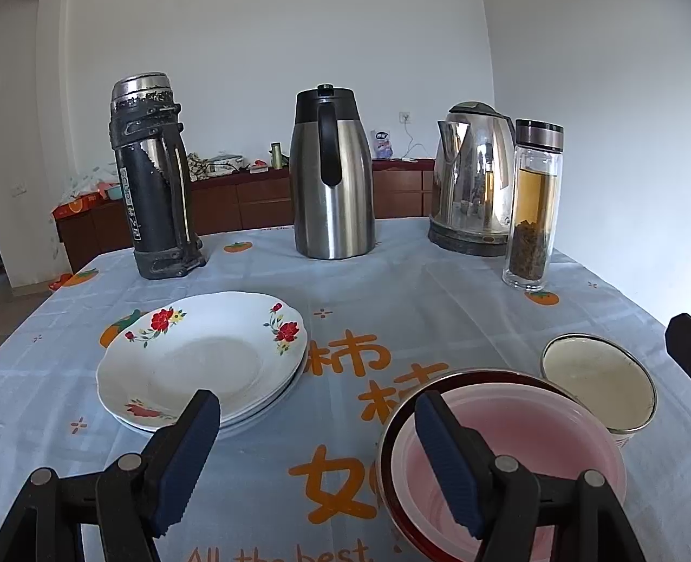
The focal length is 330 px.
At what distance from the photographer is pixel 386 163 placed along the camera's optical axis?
7.409ft

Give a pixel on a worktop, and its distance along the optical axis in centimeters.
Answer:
[420,291], 40.0 centimeters

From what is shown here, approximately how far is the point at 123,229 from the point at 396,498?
253.4cm

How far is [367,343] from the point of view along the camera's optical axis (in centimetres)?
30.7

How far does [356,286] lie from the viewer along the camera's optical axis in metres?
0.416

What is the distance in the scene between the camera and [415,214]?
2249 mm

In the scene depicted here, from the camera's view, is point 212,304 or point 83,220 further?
point 83,220

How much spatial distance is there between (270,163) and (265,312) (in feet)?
7.355

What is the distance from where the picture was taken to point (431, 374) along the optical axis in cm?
26.3

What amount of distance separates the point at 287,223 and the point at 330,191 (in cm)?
176.4

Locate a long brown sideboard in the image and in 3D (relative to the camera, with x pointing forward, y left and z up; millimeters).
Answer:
(252, 200), at (2078, 597, 535)

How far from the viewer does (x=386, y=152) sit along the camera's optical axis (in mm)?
2373

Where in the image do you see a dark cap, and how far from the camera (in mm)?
(539, 135), 321 mm

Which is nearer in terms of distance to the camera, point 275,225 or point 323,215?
point 323,215

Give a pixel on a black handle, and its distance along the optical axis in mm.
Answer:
[332,175], 418 mm

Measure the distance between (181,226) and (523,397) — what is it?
47.6 cm

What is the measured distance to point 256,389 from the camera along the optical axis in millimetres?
223

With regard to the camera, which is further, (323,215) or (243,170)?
(243,170)

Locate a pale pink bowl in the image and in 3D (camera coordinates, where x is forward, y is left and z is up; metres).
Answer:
(528, 438), at (0.154, -0.107, -0.086)

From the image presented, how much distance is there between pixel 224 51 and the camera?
193.7 centimetres

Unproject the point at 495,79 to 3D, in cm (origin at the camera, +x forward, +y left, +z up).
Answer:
(217.7, -126.1, 166.9)

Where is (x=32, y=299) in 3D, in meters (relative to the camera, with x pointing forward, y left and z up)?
(2.230, 3.128, -0.112)

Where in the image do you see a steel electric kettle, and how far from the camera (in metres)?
(472, 181), 0.491 metres
